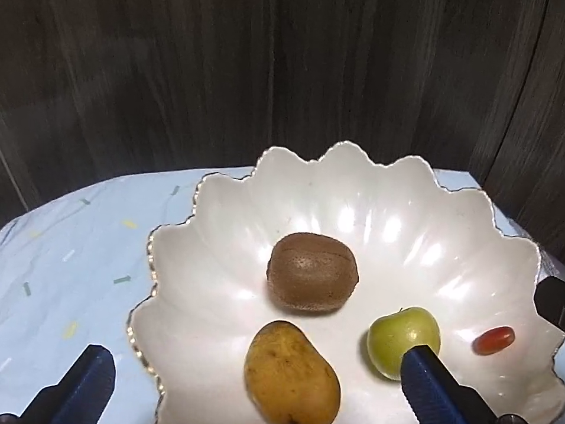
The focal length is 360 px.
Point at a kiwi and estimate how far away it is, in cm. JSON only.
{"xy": [312, 272], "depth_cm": 22.6}
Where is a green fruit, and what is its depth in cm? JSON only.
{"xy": [404, 333], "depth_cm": 19.6}
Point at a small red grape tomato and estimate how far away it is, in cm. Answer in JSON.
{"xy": [494, 340], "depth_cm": 21.3}
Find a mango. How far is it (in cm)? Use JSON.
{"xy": [292, 387], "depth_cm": 18.7}
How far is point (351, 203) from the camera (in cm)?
29.5
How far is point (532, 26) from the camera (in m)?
0.239
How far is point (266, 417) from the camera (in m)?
0.204
